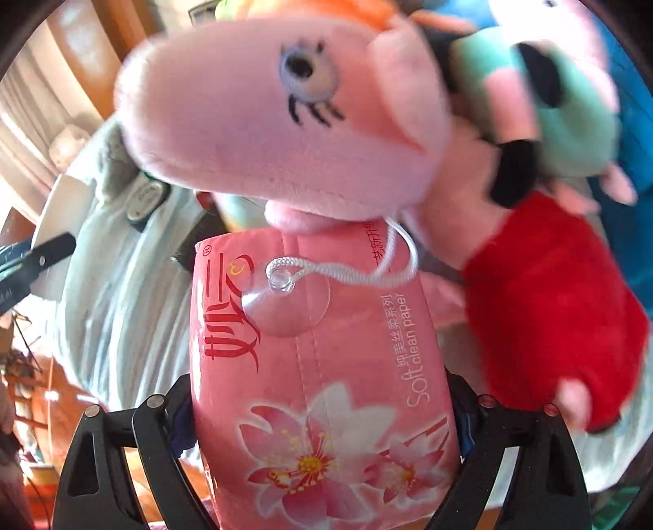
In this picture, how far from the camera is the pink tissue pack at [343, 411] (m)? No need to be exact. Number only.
0.07

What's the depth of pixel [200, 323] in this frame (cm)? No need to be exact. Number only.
8

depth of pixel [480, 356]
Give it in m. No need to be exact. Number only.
0.12

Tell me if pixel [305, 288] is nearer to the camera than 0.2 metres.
yep

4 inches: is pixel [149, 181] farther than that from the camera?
yep

